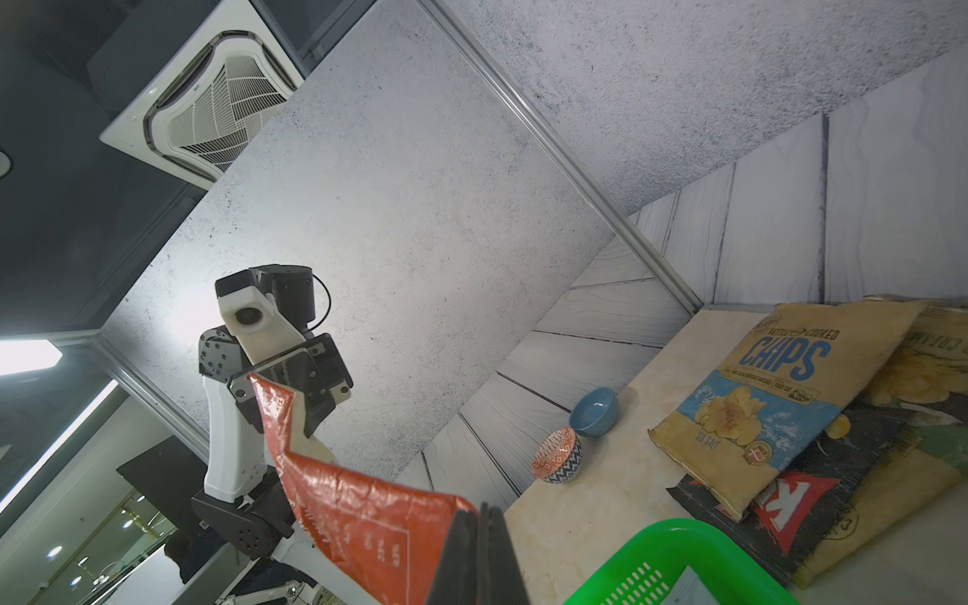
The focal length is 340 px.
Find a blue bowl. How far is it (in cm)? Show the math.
Position in the image: (593, 417)
Edges: (581, 398), (611, 427)
Size in the image = sqrt((611 - 581)^2 + (427 - 398)^2) = 42 px
Actual size ≈ 8.9 cm
Depth = focal length * actual size / size in the image = 340 * 8.9 / 42 = 72.0 cm
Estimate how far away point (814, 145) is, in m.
0.370
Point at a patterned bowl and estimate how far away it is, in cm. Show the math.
Position in the image: (556, 461)
Edges: (549, 482), (569, 427)
Size in the image = sqrt((569 - 549)^2 + (482 - 427)^2) = 59 px
Actual size ≈ 11.2 cm
Depth = focal length * actual size / size in the image = 340 * 11.2 / 59 = 64.5 cm
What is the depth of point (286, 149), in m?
0.690
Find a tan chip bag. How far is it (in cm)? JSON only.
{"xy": [814, 351], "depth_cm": 38.9}
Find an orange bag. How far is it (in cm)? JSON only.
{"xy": [378, 526], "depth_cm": 11.0}
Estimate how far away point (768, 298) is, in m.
0.558
